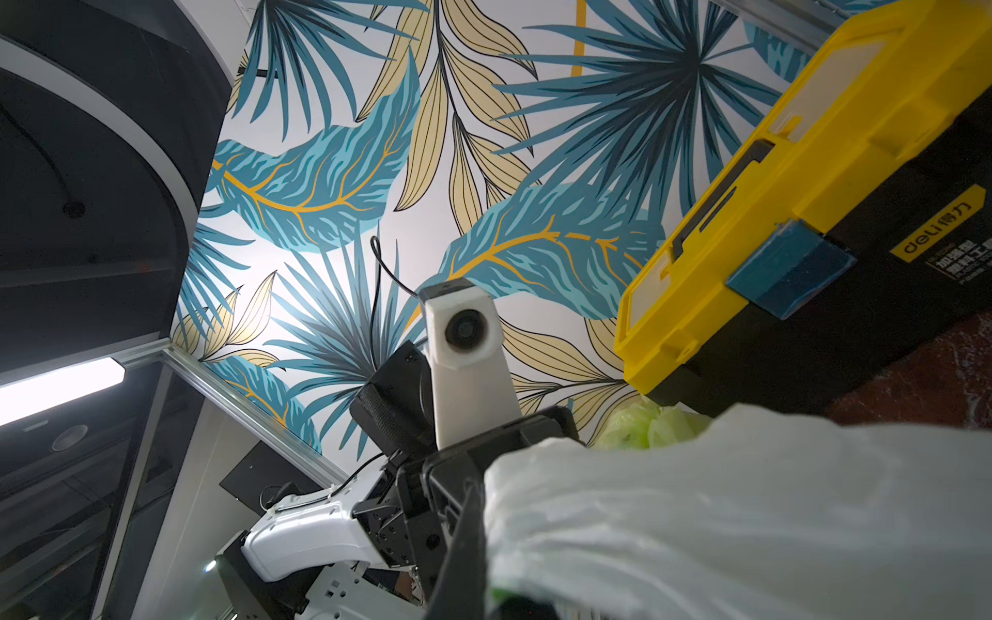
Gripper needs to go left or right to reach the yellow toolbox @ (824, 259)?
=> The side of the gripper that the yellow toolbox is on is the right.
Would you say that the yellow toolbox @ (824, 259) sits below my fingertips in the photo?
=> No.
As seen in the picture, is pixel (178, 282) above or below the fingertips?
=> Pixel (178, 282) appears above the fingertips in the picture.
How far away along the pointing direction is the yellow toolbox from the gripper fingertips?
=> Only counting the approach direction, the yellow toolbox is forward of the fingertip plane by 7.8 inches.
